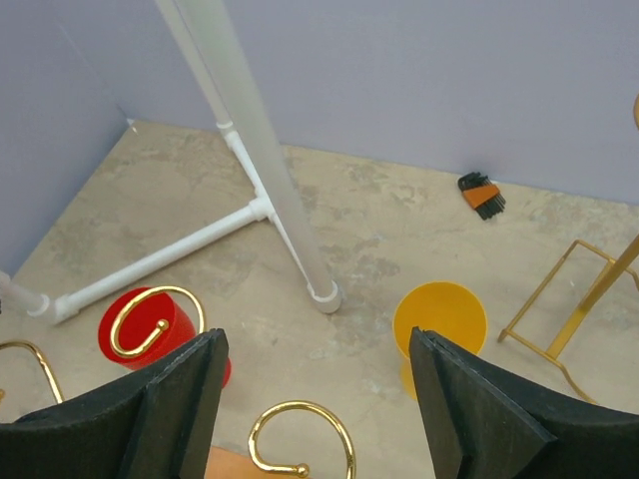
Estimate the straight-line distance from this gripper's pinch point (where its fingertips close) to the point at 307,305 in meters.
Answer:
0.449

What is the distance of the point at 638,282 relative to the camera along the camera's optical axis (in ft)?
1.665

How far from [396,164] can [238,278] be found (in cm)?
30.6

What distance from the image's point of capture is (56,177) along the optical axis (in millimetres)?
774

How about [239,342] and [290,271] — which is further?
[290,271]

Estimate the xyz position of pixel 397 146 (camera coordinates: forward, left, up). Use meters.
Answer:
(0.667, -0.121, 0.143)

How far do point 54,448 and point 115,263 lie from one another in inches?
27.59

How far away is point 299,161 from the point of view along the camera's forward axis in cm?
73.4

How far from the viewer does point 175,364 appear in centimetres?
9.9

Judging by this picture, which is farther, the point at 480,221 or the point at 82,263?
the point at 82,263

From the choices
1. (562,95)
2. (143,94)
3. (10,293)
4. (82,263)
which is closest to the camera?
(562,95)

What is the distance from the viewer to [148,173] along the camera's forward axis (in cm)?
78.3

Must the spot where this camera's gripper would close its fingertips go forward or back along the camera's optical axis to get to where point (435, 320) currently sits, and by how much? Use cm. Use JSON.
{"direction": "forward", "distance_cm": 28.7}

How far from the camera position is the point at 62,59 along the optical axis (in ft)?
2.417

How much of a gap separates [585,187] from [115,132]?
2.738ft

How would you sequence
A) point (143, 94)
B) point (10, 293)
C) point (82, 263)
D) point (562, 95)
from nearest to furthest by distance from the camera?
point (562, 95) < point (10, 293) < point (82, 263) < point (143, 94)

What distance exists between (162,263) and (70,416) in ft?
2.016

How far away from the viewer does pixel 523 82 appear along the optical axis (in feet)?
1.657

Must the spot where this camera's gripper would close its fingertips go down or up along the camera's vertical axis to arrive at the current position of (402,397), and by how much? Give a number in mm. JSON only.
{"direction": "down", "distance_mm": 159}

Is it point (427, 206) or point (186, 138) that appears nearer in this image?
point (427, 206)

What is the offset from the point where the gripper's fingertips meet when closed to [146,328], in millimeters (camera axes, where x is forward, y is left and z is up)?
(332, 192, -71)

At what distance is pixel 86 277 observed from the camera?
26.94 inches

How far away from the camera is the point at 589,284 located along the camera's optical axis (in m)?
0.536

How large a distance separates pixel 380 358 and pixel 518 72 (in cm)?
37.6

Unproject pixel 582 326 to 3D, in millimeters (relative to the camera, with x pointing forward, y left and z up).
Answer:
(512, -317, -105)

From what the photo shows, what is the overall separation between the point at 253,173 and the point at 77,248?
32.0 centimetres

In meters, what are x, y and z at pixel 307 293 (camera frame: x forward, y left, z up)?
(0.600, 0.017, -0.075)
